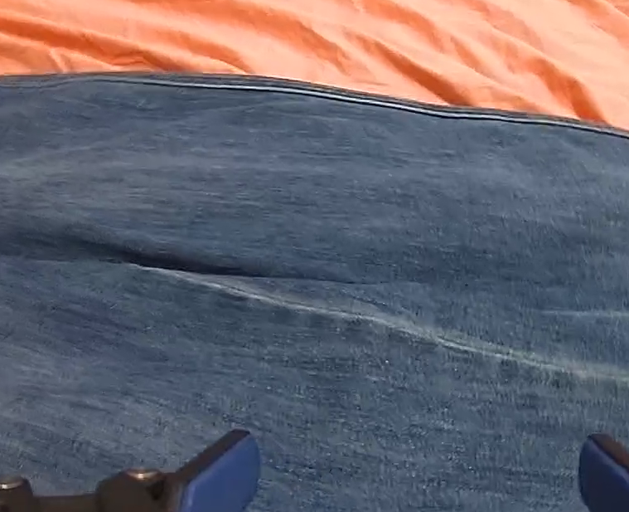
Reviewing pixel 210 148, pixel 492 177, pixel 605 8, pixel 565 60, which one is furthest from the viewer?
pixel 605 8

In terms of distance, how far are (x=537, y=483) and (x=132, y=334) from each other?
0.629ft

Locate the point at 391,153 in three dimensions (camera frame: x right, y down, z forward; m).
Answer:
(0.048, -0.065, 0.387)

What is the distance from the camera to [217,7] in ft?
1.799

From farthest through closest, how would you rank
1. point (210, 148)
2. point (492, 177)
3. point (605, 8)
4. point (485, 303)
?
point (605, 8) → point (210, 148) → point (492, 177) → point (485, 303)

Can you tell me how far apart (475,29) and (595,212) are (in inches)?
9.87

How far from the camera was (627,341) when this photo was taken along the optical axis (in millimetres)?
267

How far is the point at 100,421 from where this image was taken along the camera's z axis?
0.236 meters

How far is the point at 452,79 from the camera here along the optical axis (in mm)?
437

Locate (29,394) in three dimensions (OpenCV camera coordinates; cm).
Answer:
(-12.9, 5.8, 25.0)

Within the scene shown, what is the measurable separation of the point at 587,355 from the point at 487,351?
4.9 cm

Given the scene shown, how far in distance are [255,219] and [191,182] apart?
6.1 cm

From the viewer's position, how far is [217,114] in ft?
1.391

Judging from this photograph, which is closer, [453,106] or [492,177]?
[492,177]

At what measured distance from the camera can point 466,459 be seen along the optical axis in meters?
0.234

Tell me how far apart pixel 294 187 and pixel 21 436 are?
0.210 meters

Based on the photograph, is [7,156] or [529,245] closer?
[529,245]

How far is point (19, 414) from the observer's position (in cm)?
24.0

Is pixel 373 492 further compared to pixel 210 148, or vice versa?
pixel 210 148

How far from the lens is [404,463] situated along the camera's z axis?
0.765 feet

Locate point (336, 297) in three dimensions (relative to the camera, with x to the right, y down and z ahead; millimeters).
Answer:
(10, 19, 285)

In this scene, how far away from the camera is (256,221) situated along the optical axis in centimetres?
34.1

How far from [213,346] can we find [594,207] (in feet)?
0.727
